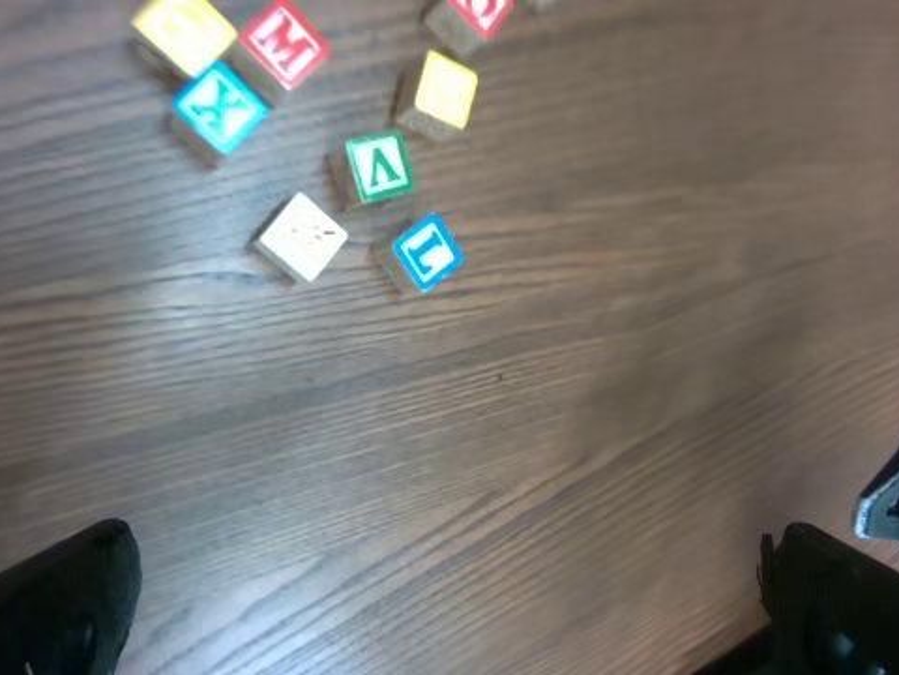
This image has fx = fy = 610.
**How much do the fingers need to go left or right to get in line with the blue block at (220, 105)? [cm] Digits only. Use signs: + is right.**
-9.7

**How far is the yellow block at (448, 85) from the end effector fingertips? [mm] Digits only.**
270

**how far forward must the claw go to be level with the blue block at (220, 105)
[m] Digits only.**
0.210

